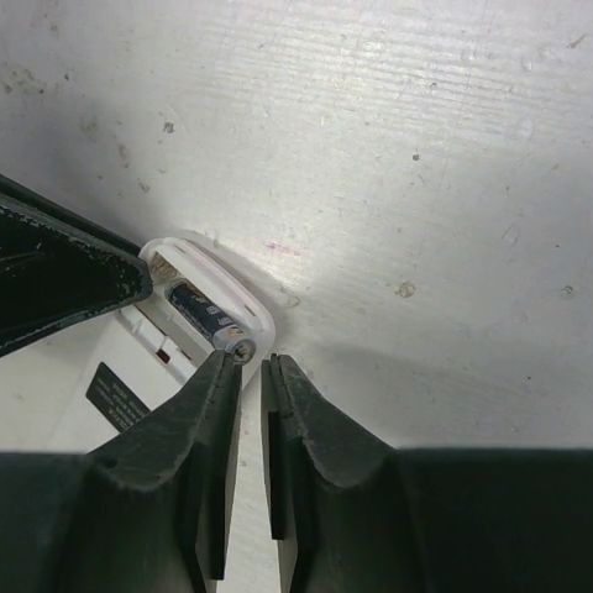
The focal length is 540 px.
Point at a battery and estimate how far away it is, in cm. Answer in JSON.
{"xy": [222, 332], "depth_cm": 17.2}
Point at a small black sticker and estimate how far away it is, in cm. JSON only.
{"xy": [109, 394], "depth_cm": 19.5}
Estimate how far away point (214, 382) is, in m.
0.12
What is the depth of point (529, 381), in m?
0.16
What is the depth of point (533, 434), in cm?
15.9
